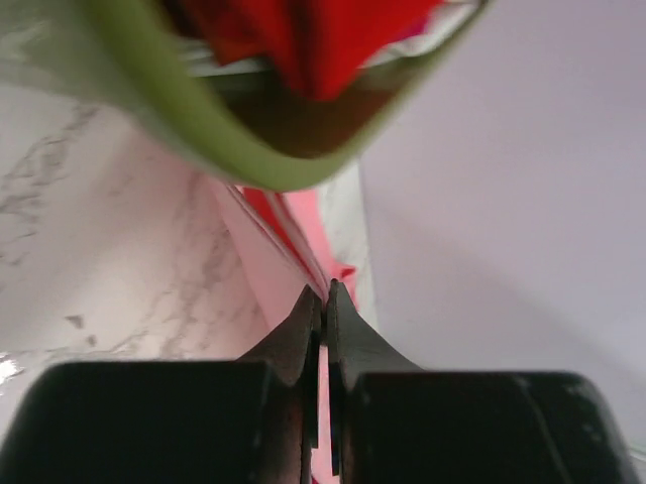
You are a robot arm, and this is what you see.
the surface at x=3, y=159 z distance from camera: 18 centimetres
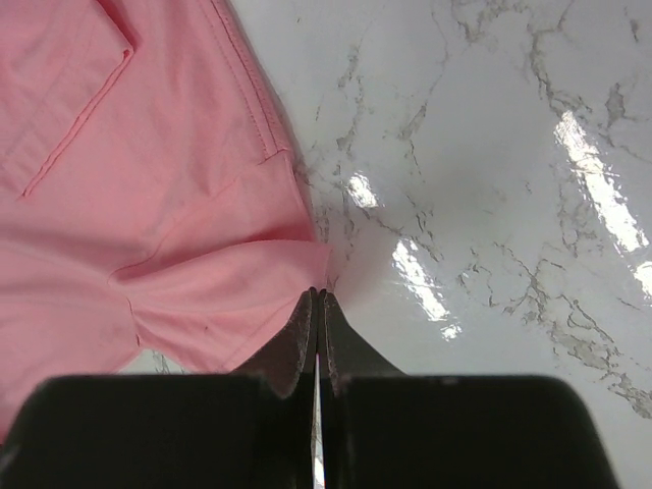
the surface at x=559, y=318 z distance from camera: 16 centimetres
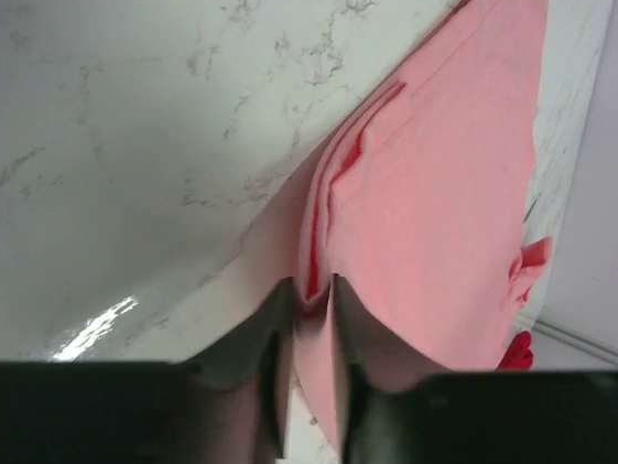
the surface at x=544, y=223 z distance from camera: 62 centimetres
